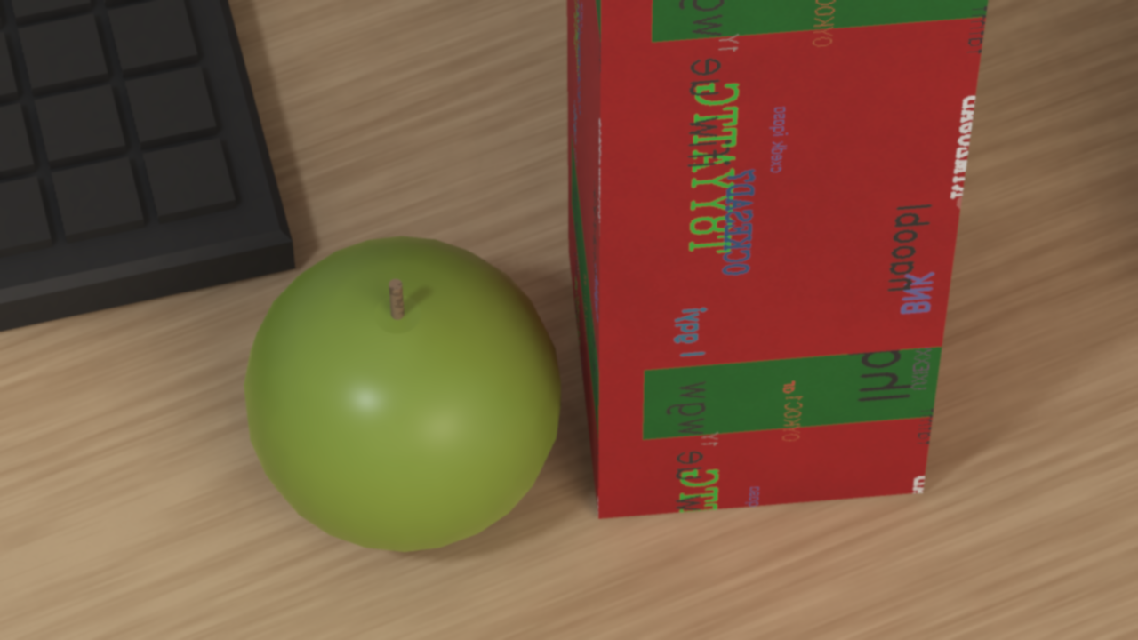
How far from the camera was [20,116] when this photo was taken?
853 millimetres

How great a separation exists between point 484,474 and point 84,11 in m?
0.156

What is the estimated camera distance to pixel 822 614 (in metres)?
0.808

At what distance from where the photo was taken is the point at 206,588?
2.664 feet

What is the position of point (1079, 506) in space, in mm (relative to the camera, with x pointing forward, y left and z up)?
(821, -101, -37)

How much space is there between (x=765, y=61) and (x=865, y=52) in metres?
0.017

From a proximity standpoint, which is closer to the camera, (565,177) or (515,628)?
(515,628)

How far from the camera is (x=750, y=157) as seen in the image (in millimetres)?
720

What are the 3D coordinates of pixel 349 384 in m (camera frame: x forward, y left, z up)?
(0.775, 0.041, -0.012)

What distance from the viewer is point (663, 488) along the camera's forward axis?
2.662 feet

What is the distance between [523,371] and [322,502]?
0.045 meters

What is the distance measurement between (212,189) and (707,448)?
11.9cm

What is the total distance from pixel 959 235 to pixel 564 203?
82 mm

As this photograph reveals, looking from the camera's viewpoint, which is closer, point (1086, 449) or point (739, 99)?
point (739, 99)

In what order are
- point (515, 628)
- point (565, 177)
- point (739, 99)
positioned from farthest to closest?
point (565, 177)
point (515, 628)
point (739, 99)

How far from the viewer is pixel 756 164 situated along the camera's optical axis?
72.2 centimetres

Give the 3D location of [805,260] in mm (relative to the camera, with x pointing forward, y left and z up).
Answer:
(749, -43, 11)

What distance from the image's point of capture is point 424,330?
2.551 ft

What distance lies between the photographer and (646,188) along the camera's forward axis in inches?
28.55

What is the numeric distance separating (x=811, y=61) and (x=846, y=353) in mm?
93

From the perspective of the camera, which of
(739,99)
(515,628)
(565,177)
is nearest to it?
(739,99)

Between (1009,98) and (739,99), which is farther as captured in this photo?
(1009,98)

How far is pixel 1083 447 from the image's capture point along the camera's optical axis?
829 mm
